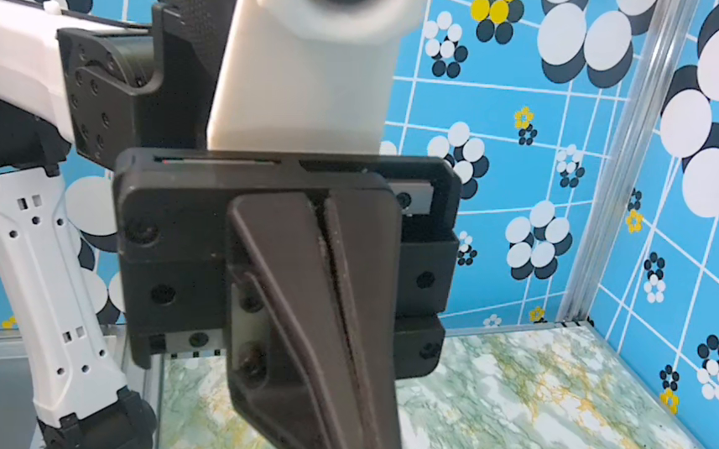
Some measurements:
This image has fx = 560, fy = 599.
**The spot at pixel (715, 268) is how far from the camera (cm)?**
The z-distance from the camera to the spot at pixel (715, 268) is 76.7 centimetres.

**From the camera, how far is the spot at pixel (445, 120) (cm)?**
The spot at pixel (445, 120) sits 82.9 centimetres from the camera.

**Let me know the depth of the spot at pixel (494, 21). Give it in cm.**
The spot at pixel (494, 21) sits 78.7 centimetres from the camera.

